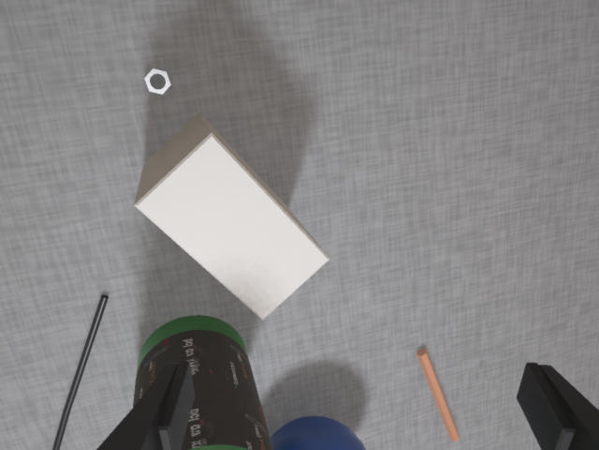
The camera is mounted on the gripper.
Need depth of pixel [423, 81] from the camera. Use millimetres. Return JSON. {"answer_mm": 242}
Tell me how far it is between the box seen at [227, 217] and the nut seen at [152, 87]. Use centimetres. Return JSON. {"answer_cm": 8.0}
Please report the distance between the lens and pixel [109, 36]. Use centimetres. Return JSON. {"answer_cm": 20.0}
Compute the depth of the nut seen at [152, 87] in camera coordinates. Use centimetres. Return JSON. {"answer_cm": 20.6}
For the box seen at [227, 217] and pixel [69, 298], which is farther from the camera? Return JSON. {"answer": "pixel [69, 298]"}
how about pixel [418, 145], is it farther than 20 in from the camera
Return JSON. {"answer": false}
